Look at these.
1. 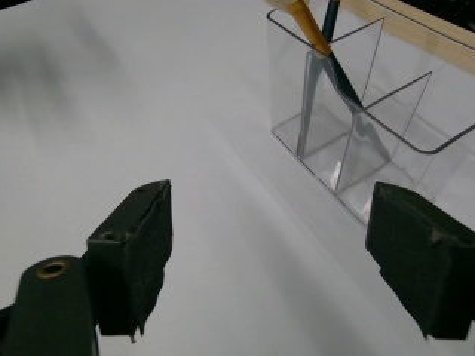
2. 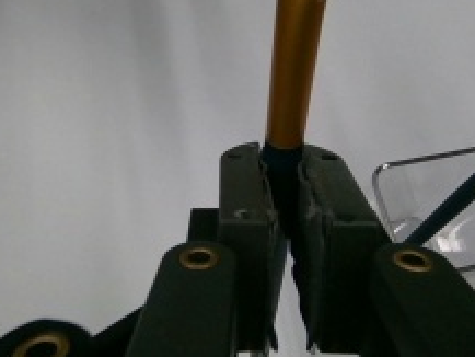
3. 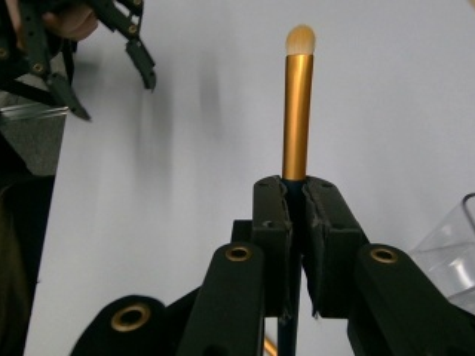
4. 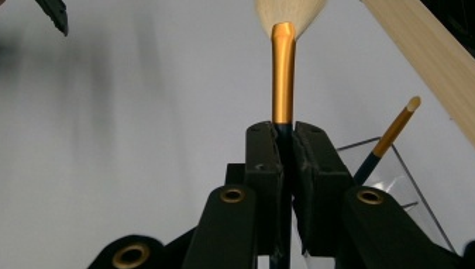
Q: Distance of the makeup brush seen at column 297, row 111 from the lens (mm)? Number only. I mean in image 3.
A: 92
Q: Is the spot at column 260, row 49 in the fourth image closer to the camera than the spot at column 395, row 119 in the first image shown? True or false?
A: False
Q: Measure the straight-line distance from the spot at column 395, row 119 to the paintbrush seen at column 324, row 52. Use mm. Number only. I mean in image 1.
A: 62
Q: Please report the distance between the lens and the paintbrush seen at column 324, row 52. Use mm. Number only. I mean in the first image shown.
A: 176
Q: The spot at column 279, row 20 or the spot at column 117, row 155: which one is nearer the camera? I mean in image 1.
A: spot at column 279, row 20
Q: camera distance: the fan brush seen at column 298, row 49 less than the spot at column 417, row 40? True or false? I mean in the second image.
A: True
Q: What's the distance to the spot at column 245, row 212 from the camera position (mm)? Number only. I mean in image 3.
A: 291
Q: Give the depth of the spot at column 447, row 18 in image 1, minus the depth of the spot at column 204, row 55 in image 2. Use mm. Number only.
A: 1273
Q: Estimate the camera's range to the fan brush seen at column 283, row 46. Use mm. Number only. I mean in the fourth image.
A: 88
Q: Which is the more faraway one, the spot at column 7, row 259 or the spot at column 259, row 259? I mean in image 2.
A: spot at column 7, row 259
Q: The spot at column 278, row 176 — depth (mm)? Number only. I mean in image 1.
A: 250
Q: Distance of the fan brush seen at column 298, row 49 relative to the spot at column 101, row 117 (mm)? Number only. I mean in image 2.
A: 242
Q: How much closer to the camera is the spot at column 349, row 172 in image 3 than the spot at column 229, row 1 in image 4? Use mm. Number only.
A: 127
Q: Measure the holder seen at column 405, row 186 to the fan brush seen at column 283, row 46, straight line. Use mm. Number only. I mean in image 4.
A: 141
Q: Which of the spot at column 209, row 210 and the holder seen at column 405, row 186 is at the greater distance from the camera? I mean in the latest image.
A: holder seen at column 405, row 186
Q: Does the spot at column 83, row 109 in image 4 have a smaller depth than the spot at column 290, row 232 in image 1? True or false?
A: False
